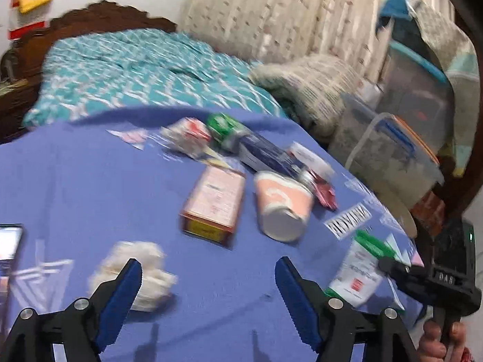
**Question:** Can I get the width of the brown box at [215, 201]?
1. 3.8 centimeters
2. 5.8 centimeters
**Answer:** 2

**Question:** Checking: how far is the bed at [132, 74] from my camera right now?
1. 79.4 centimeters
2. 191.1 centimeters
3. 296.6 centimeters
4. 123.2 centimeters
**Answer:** 1

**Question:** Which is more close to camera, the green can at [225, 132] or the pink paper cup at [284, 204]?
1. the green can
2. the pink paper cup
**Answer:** 2

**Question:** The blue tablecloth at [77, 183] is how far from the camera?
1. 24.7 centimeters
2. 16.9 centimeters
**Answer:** 1

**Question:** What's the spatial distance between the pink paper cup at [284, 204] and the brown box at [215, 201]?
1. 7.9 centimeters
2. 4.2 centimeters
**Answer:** 1

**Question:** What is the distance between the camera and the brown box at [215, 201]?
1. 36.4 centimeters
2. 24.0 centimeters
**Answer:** 2

